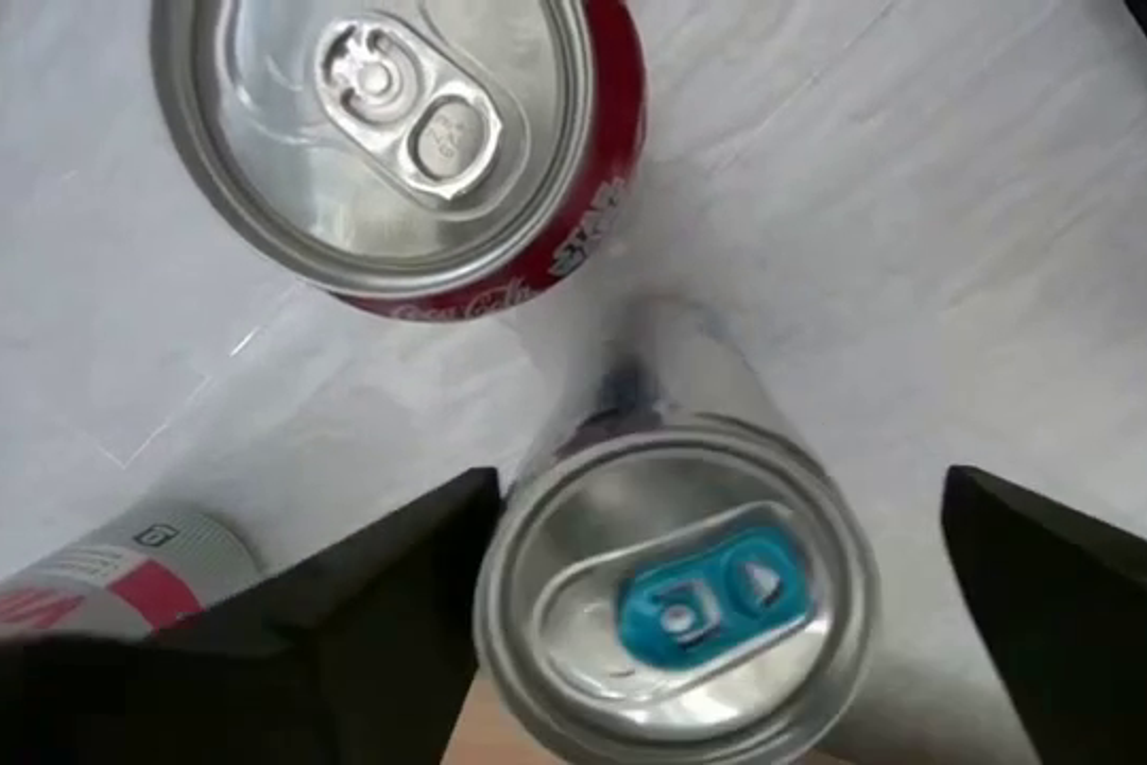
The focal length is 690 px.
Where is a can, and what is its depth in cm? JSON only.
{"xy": [406, 134], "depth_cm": 8.3}
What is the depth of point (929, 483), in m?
0.223
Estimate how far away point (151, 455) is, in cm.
22.5
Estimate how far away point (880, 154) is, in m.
0.198
